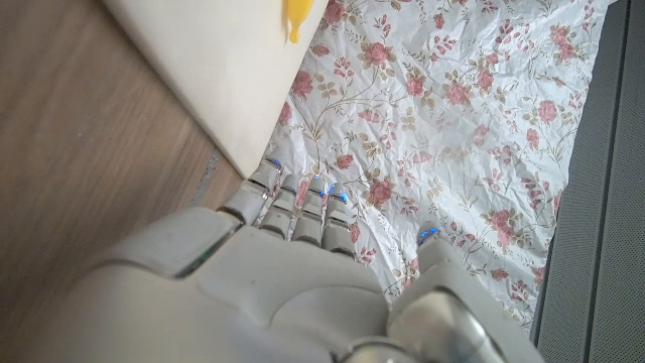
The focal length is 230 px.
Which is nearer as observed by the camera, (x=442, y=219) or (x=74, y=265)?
(x=74, y=265)

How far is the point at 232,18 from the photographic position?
17.4 centimetres

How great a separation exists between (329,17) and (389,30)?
161mm

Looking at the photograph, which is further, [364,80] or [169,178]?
[364,80]

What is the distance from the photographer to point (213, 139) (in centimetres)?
23.2

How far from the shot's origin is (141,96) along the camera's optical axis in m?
0.133

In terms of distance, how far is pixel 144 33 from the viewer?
0.369 ft

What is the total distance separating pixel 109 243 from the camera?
0.496 feet

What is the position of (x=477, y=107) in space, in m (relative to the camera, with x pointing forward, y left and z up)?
(0.609, -0.407, 0.205)

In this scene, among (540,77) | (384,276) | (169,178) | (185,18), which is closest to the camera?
(185,18)

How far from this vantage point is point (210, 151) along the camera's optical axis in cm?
24.6

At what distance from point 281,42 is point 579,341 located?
154.9 centimetres

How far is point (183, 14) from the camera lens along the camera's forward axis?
127 millimetres

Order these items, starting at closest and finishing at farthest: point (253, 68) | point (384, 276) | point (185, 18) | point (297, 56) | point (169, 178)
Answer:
point (185, 18), point (169, 178), point (253, 68), point (297, 56), point (384, 276)

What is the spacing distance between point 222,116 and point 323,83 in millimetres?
410

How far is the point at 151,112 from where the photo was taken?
5.73 inches

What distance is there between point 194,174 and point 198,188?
24 mm

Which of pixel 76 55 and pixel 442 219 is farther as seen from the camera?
pixel 442 219

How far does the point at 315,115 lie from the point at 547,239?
0.713 metres

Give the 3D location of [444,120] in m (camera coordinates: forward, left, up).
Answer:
(0.603, -0.317, 0.171)

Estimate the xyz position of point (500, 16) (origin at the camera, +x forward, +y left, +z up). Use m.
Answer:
(0.632, -0.488, 0.447)

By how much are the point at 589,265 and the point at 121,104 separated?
63.18 inches

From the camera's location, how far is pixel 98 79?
4.18 inches
